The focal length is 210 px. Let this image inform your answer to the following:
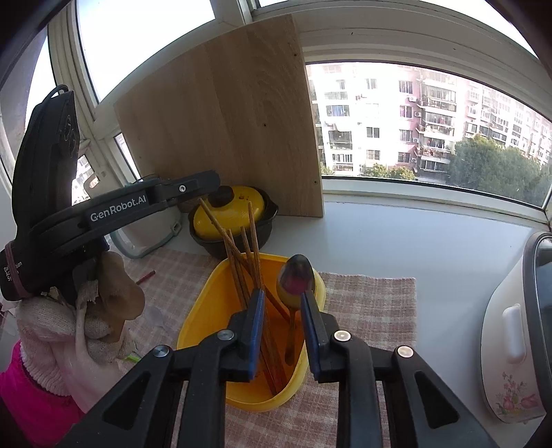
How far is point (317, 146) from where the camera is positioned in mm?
350

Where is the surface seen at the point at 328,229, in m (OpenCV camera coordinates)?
(0.102, -0.020, 0.420)

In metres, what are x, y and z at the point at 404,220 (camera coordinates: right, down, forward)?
(0.267, -0.041, 0.391)

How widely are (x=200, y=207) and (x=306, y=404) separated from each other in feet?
1.28

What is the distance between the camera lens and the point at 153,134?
16.88 inches

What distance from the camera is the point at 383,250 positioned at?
35.5 cm

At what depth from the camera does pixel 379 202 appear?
44.1 centimetres

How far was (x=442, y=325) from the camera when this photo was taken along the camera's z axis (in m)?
0.23

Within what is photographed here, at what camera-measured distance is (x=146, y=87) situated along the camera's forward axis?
0.33m

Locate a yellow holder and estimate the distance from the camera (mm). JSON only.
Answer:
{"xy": [206, 310], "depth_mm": 201}

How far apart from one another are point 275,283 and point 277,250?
0.17 metres

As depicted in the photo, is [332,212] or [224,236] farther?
[332,212]

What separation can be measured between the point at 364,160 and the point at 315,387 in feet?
1.51

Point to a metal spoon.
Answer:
(297, 279)

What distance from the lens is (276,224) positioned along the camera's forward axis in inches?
18.20

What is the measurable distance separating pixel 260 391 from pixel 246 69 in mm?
500

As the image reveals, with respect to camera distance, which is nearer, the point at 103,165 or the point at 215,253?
the point at 215,253

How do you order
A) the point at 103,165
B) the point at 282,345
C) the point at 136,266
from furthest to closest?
the point at 103,165 > the point at 136,266 > the point at 282,345

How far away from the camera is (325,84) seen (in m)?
0.34
